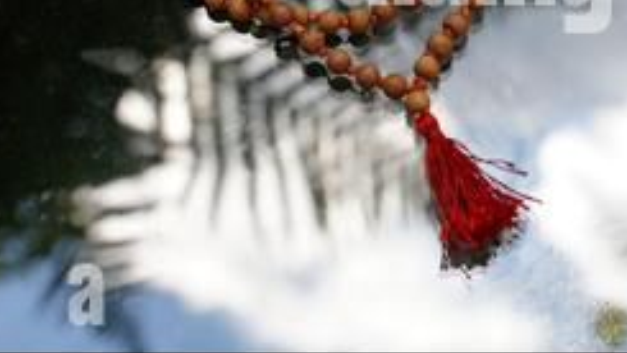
the red tassel width (millimeters) ... 29
the red tassel camera depth (millimeters) ... 699
